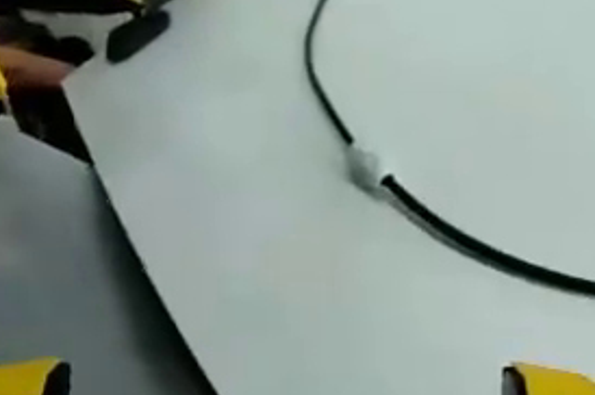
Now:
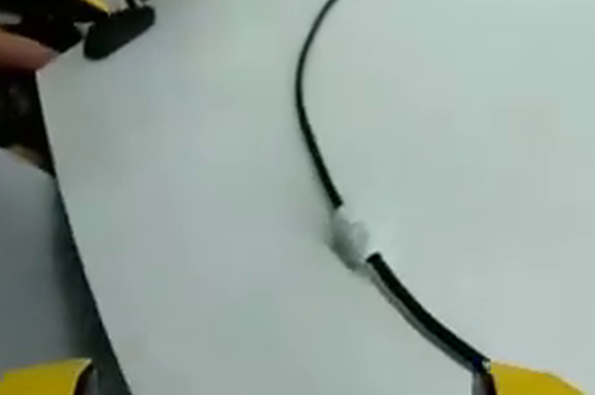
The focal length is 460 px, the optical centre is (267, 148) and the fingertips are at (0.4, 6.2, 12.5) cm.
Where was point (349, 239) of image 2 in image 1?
[363, 166]
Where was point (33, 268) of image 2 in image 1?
[79, 249]
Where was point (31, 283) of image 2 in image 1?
[77, 263]
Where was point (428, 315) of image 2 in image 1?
[442, 223]
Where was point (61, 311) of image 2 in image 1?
[110, 283]
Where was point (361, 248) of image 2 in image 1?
[375, 173]
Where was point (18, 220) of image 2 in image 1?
[60, 208]
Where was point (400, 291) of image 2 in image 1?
[416, 207]
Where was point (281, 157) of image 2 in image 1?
[299, 118]
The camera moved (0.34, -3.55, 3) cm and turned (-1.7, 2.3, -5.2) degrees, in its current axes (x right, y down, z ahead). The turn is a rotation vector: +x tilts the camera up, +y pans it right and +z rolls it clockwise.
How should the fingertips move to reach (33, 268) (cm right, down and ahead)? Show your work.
In image 1: (79, 249)
Lens distortion: too large to triangulate
Depth ≈ 28.7 cm
Right of the camera ≈ -16.5 cm
Down from the camera ≈ 8.4 cm
From the fingertips = (right, down, depth) - fingertips = (-16.5, 8.4, 28.7) - (0.4, 6.2, 12.5) = (-16.9, 2.2, 16.2) cm
Between the fingers? no
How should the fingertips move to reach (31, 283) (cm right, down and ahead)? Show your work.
In image 1: (77, 263)
Lens distortion: too large to triangulate
Depth ≈ 27.5 cm
Right of the camera ≈ -16.1 cm
Down from the camera ≈ 9.2 cm
From the fingertips = (right, down, depth) - fingertips = (-16.1, 9.2, 27.5) - (0.4, 6.2, 12.5) = (-16.5, 3.0, 15.0) cm
Between the fingers? no
